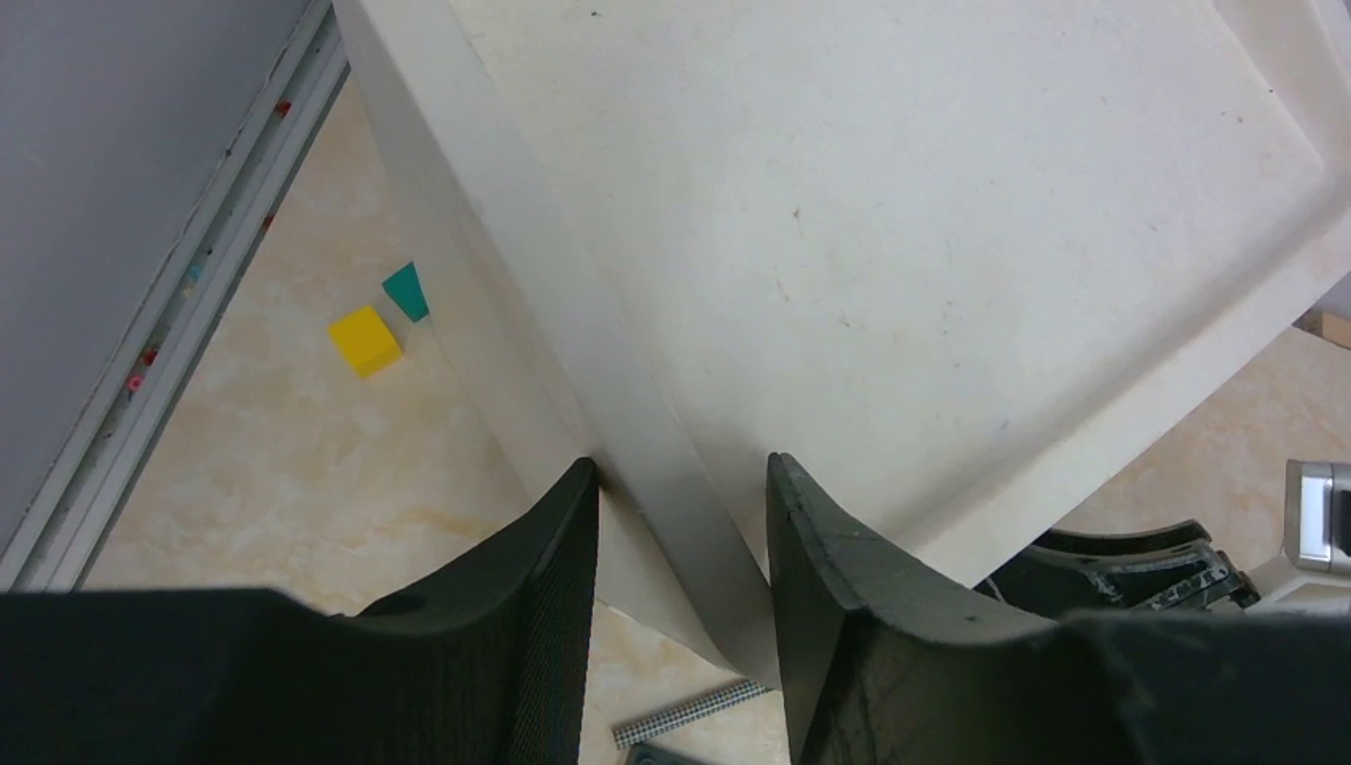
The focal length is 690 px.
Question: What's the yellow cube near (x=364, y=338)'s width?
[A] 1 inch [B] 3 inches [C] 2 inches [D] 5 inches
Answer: A

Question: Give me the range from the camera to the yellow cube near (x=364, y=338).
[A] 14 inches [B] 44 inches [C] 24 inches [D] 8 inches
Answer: A

